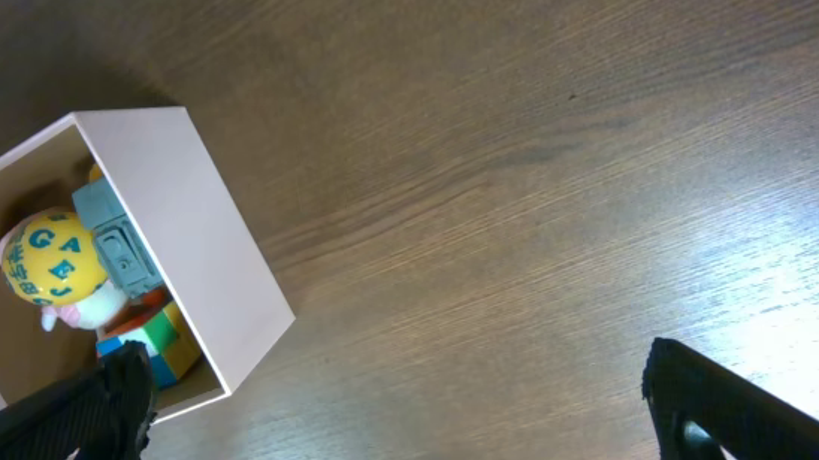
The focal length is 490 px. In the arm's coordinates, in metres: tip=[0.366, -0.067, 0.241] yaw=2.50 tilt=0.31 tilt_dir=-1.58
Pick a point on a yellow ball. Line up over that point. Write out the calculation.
Yellow ball: at (54, 271)
Going straight down, the gripper lands at: (457, 179)
Offset right in the picture ~ -0.259 m
Offset up in the picture ~ -0.058 m
Picture right, in the arm's axes = (cos(yaw), sin(yaw)) = (cos(2.50), sin(2.50)) = (-0.801, 0.598)
Picture up, in the arm's axes = (-sin(yaw), cos(yaw)) = (-0.598, -0.801)
Move = offset right * picture right + offset up * picture up = -0.259 * (-0.801, 0.598) + (-0.058) * (-0.598, -0.801) = (0.242, -0.108) m
Target = tip + move = (0.366, -0.067) + (0.242, -0.108) = (0.608, -0.175) m
Length of the move = sqrt(0.242**2 + (-0.108)**2) = 0.265 m
Lined up before moving (within 0.02 m)? 0.265 >= 0.02, so no
